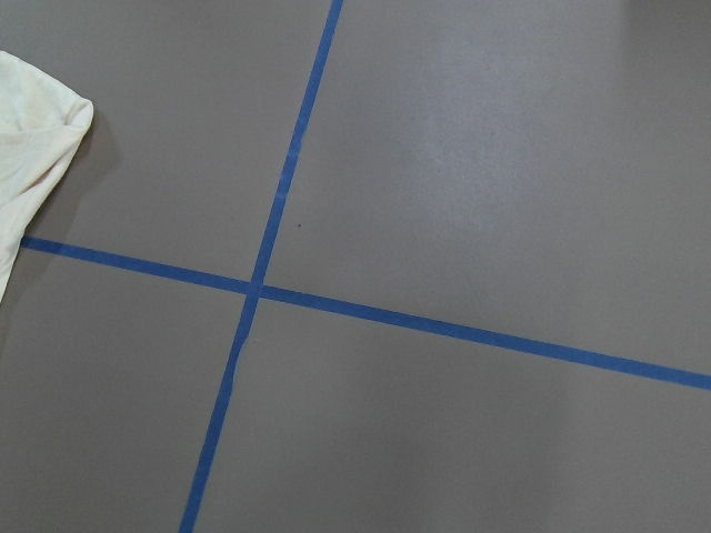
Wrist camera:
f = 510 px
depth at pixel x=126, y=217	41 cm
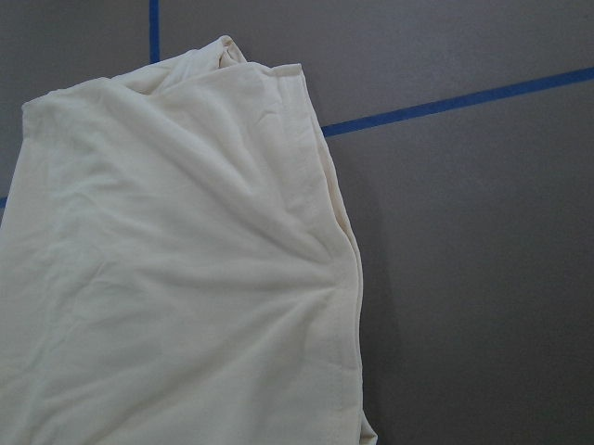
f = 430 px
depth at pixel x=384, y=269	30 cm
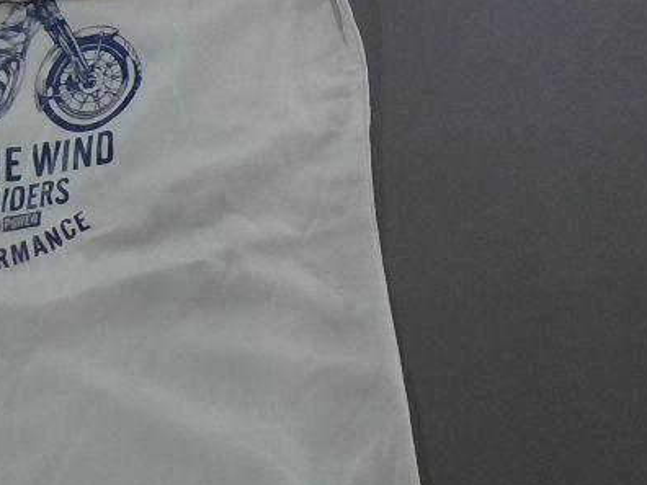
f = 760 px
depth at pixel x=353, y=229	32 cm
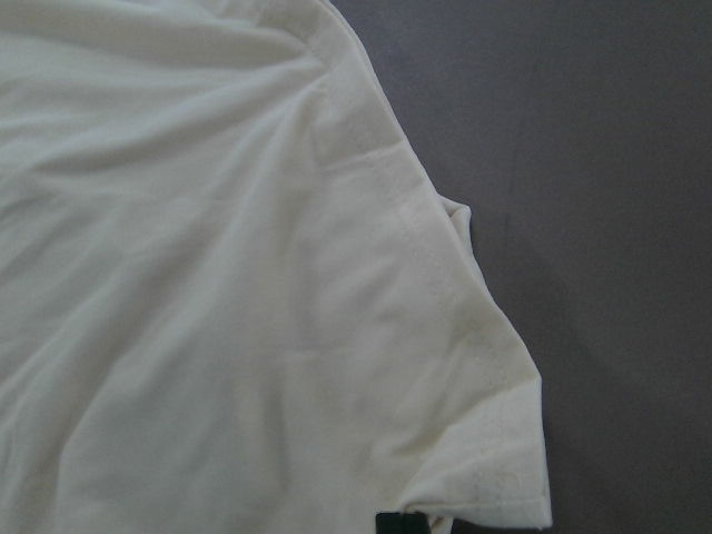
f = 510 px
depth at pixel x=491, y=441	17 cm
